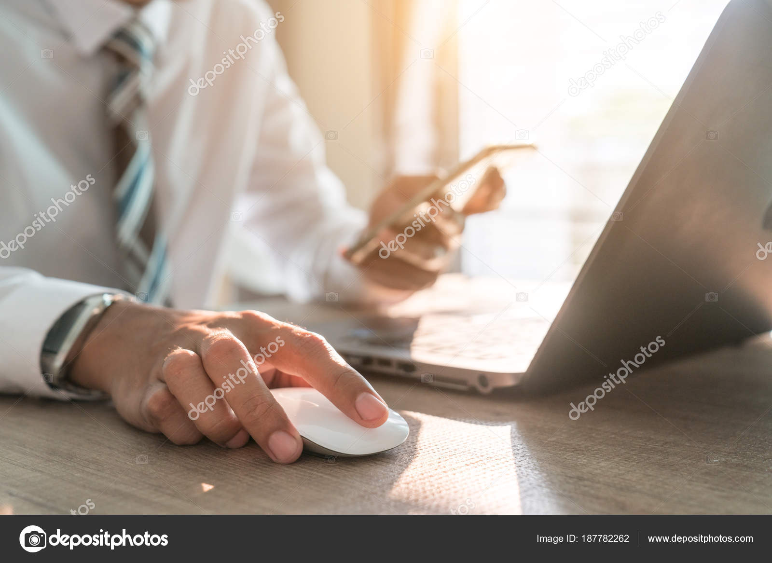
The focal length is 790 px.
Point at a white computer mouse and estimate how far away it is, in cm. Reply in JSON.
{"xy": [337, 425], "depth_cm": 38.1}
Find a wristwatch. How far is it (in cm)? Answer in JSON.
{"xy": [73, 343], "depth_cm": 46.9}
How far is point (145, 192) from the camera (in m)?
0.684
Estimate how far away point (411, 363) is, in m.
0.484
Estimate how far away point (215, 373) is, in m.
0.400
